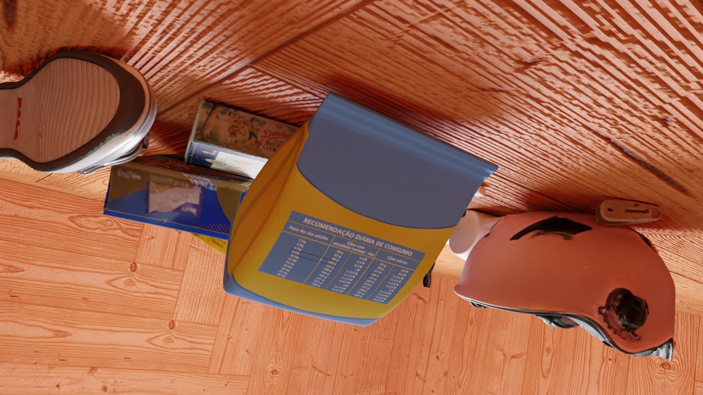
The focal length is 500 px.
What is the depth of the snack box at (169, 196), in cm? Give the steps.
Endpoints: (110, 177), (238, 205)
Physical span ≈ 17.1 cm
Span in pixels = √((238 − 110)² + (205 − 177)²) = 131 px
Depth = focal length × physical span ÷ span in pixels = 500 × 17.1 ÷ 131 = 65.3 cm
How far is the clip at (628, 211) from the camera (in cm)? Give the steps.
Endpoints: (596, 212), (660, 211)
Physical span ≈ 6.7 cm
Span in pixels = √((660 − 596)² + (212 − 211)²) = 64 px
Depth = focal length × physical span ÷ span in pixels = 500 × 6.7 ÷ 64 = 52.3 cm
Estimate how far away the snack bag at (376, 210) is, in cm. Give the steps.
Endpoints: (397, 121), (310, 316)
Physical span ≈ 18.2 cm
Span in pixels = √((397 − 310)² + (316 − 121)²) = 214 px
Depth = focal length × physical span ÷ span in pixels = 500 × 18.2 ÷ 214 = 42.5 cm
